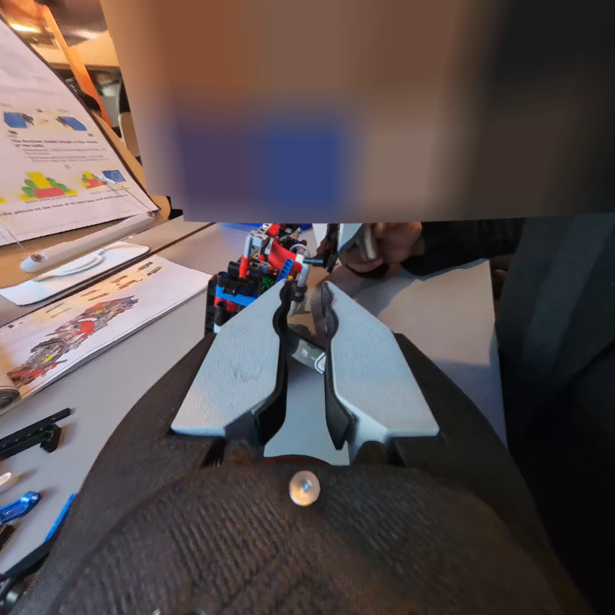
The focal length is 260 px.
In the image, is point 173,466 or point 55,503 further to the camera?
point 55,503

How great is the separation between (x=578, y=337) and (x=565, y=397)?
0.036 metres

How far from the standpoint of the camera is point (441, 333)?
25.6 centimetres

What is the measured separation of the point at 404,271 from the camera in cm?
35.8

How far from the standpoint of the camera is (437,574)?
0.040 meters

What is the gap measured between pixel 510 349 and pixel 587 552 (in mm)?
123

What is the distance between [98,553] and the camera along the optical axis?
42mm

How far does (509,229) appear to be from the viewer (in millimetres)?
327

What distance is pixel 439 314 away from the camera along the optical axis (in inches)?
10.94

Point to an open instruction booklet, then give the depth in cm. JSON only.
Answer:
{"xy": [100, 316], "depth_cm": 34.6}

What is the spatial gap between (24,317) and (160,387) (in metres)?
0.467

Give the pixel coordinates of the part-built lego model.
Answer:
(256, 279)

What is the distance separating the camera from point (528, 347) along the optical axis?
187 millimetres

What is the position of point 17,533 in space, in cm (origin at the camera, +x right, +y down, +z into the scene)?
(-18.1, 14.1, 16.1)

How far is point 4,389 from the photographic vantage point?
0.763 ft

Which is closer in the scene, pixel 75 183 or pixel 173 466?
pixel 173 466

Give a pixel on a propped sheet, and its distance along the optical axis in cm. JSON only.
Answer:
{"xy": [60, 150], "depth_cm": 42.3}

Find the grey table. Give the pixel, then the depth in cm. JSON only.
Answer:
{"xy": [416, 319], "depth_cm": 27.7}

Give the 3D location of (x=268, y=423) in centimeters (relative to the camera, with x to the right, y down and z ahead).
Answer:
(-1.1, 3.2, 7.2)

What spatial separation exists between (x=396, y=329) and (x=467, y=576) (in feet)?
0.779

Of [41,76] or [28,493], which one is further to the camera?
[41,76]
